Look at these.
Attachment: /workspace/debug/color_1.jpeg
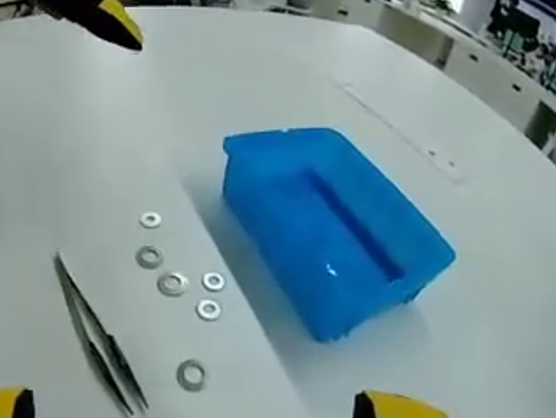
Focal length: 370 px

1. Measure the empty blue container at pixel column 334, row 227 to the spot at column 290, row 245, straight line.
8.9 cm
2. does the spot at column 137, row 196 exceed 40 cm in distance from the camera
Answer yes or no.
No
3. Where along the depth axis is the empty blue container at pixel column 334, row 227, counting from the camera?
32.2 cm
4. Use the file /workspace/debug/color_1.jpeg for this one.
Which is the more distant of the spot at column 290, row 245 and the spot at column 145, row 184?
The spot at column 145, row 184
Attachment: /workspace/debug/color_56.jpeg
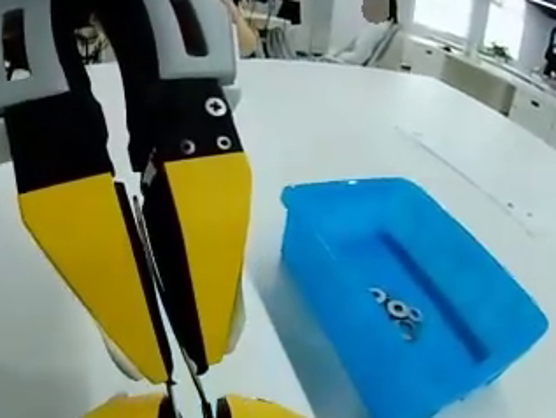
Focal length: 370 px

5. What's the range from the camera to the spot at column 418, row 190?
28.5 cm
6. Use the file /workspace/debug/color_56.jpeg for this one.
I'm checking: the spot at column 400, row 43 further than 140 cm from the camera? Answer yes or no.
Yes
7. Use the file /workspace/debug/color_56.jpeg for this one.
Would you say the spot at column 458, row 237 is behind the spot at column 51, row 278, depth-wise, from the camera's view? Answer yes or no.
Yes
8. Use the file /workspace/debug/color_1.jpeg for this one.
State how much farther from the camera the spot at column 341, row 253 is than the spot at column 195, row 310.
7.4 cm
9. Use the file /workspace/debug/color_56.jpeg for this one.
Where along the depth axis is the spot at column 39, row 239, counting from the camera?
6.2 cm
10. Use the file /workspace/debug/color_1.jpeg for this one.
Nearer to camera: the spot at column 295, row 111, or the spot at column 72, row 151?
The spot at column 72, row 151
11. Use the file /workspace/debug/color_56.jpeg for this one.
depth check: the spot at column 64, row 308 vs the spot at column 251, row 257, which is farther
The spot at column 251, row 257
